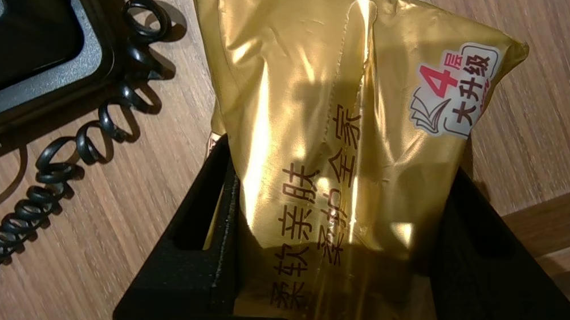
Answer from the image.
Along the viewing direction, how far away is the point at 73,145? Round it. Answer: 7in
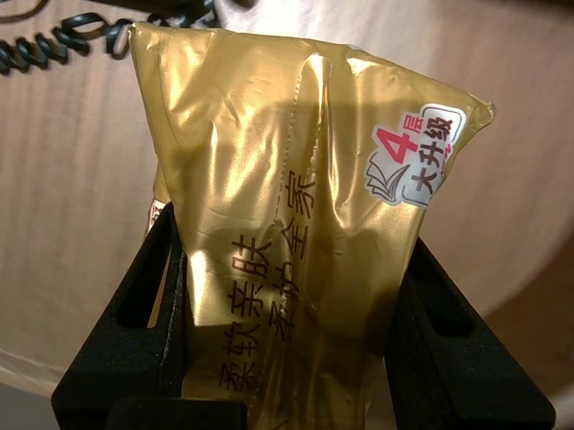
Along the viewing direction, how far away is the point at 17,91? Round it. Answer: 8in
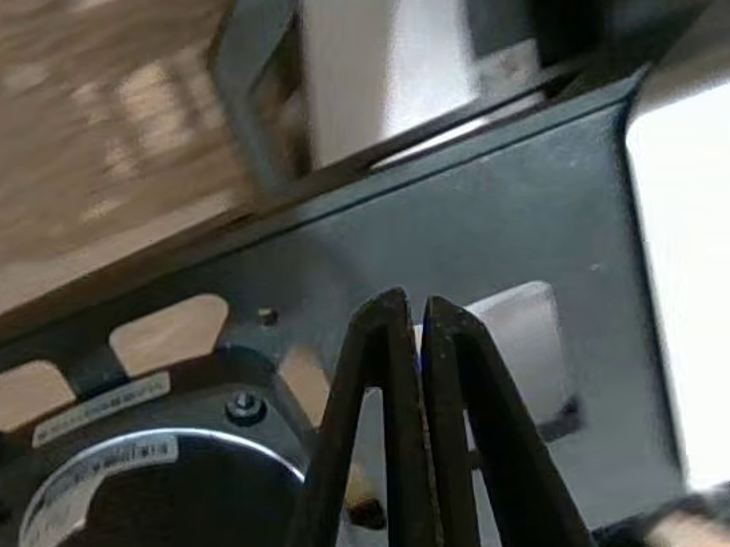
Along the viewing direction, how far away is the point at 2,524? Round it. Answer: 10in
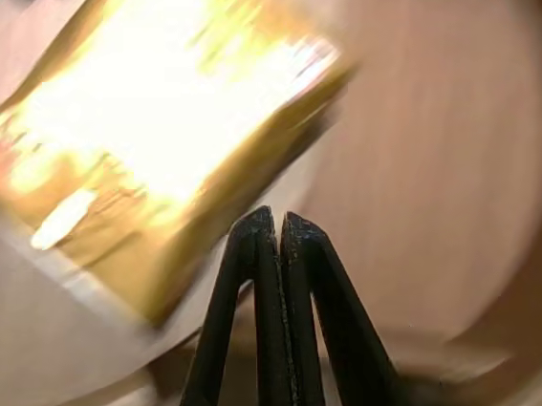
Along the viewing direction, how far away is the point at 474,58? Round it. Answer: 16in
